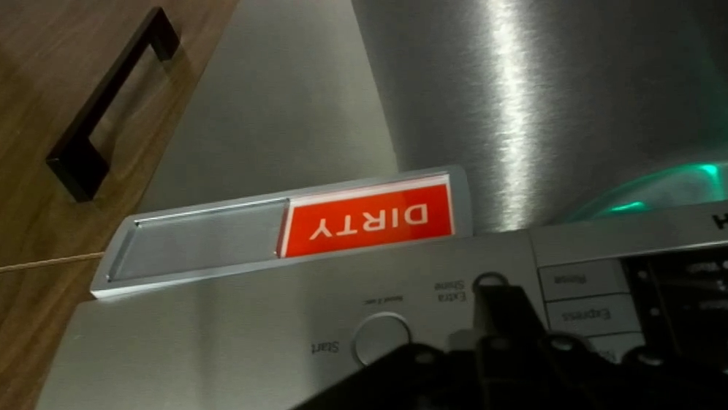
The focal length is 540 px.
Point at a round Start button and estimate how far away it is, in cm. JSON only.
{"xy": [381, 338], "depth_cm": 19.5}
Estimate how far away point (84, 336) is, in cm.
22.8
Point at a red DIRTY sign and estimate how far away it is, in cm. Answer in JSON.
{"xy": [368, 218], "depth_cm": 24.5}
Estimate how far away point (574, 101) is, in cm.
28.9
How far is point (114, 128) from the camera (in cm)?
40.4
